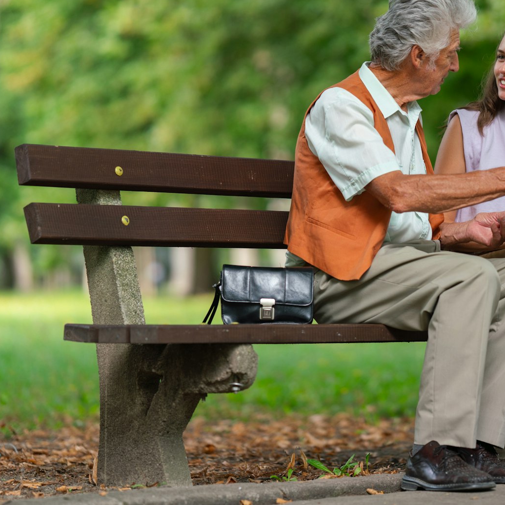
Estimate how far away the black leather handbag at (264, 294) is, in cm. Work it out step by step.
Edges: (214, 294), (312, 294)
Physical size ~ 32.1 cm
Size in the image = 312 - 214 = 98 px
Focal length ~ 1100 px
Depth = focal length * physical size / size in the image = 1100 * 32.1 / 98 = 360.3 cm
